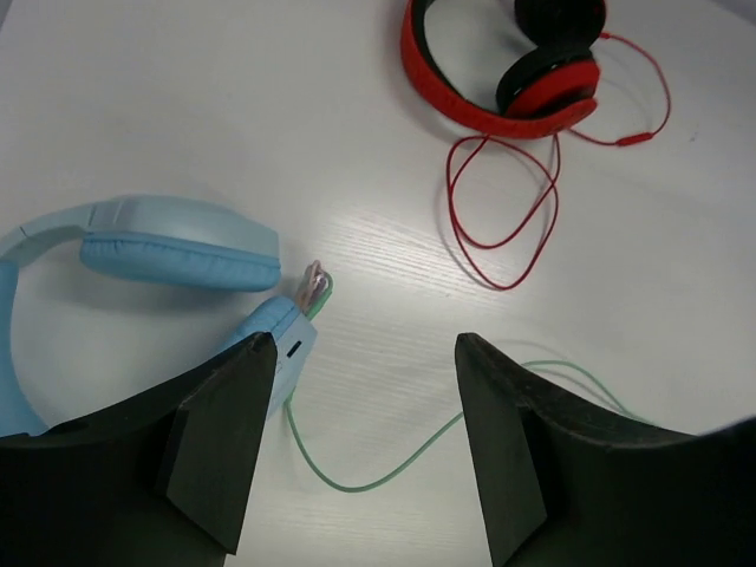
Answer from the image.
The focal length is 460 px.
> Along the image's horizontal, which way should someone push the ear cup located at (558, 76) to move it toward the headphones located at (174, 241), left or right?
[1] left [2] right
1
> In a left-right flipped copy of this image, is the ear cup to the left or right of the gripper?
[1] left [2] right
1
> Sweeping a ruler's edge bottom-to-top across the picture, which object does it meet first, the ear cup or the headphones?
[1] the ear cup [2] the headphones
2
